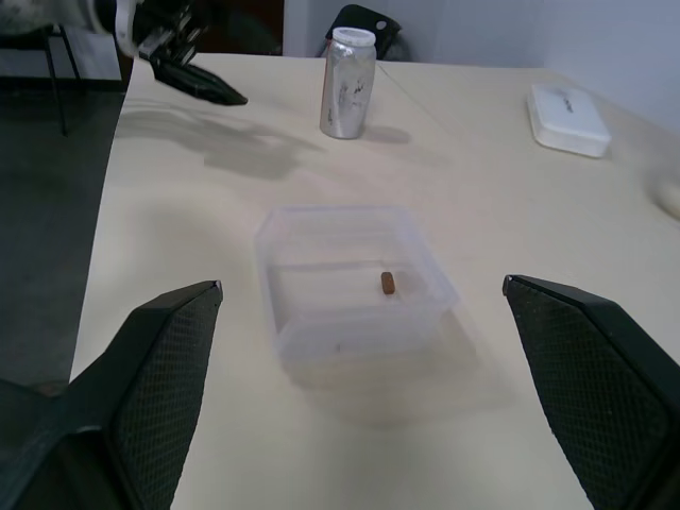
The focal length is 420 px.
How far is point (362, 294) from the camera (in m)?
0.278
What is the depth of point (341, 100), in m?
0.439
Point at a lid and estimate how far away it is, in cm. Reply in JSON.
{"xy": [359, 37], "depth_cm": 41.0}
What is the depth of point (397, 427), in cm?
20.8
